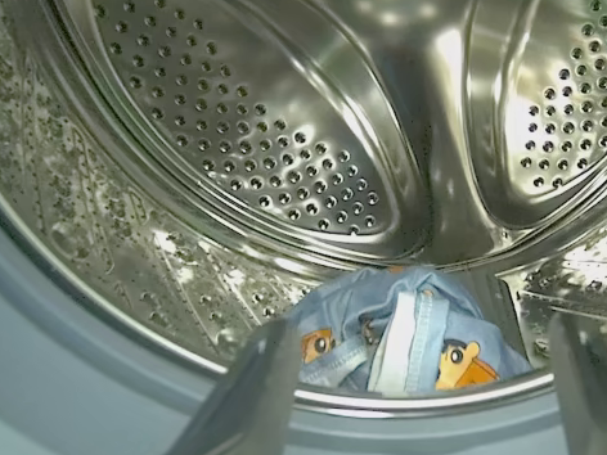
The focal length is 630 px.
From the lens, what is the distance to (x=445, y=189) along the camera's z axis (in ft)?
1.58

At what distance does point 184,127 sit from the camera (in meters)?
0.49

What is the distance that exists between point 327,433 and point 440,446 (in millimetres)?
43

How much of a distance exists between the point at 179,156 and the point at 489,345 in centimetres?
28.9

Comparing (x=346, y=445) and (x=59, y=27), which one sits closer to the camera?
(x=346, y=445)

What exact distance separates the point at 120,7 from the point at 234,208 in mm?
163

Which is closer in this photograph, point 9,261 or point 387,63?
point 9,261

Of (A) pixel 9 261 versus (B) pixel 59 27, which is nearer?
(A) pixel 9 261

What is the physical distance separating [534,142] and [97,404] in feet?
1.22

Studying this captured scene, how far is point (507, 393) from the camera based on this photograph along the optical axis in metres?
0.25

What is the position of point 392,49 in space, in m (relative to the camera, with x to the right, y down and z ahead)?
(0.062, -0.124, 0.441)

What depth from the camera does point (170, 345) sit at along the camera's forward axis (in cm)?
25.8

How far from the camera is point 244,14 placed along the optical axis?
44.9 centimetres

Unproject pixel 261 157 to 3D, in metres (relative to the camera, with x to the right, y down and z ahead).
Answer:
(-0.030, -0.053, 0.500)

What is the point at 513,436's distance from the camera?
22.3 cm

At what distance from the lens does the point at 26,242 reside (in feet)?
0.77

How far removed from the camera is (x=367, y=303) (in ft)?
1.10

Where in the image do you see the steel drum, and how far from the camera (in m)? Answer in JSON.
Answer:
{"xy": [239, 95], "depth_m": 0.480}
